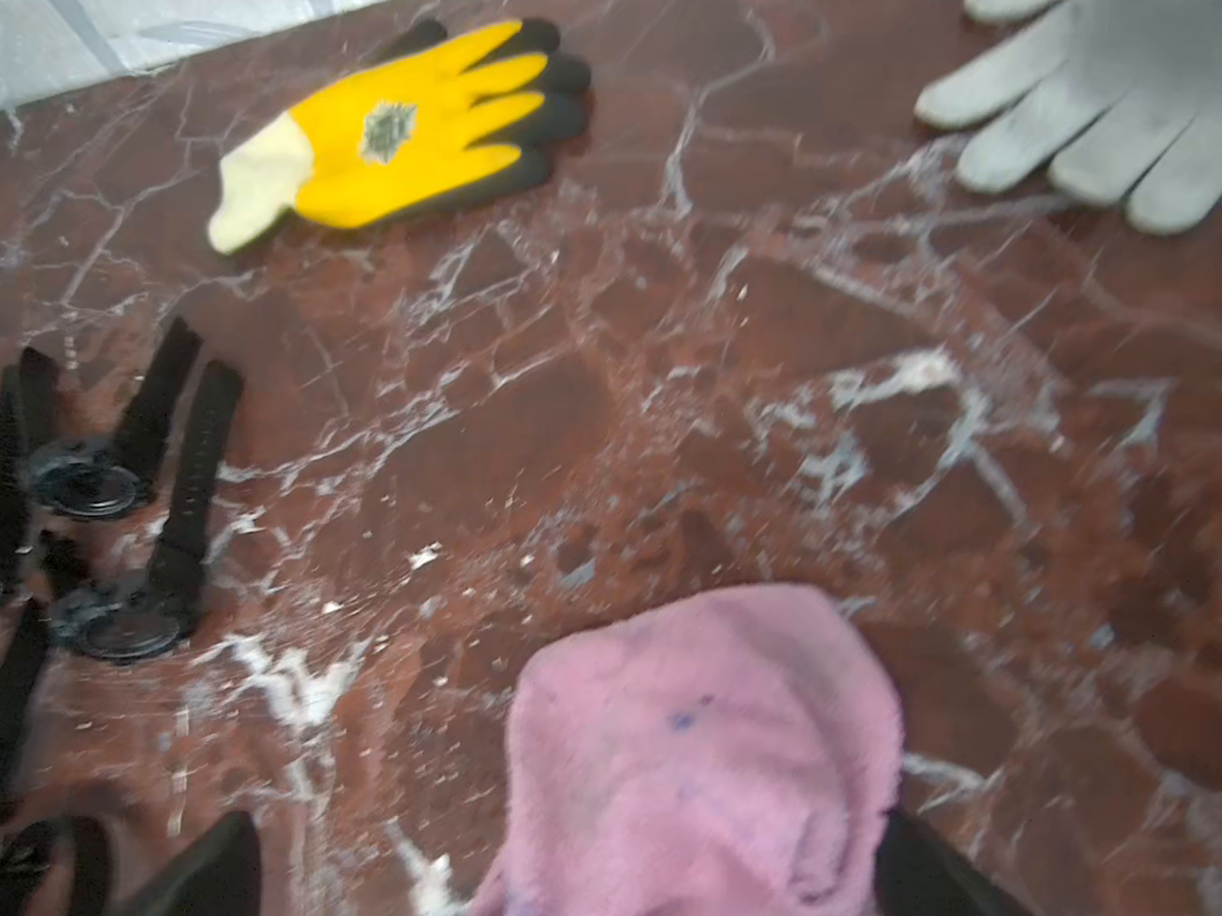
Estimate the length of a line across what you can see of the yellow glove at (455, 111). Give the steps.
Actual size: about 23.6 cm
Edge pixels: (224, 157), (587, 85)
Apparent size = sqrt((587 - 224)^2 + (157 - 85)^2) = 370 px
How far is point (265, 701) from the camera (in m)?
0.297
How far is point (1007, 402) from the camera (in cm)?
26.1
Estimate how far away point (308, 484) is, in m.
0.333
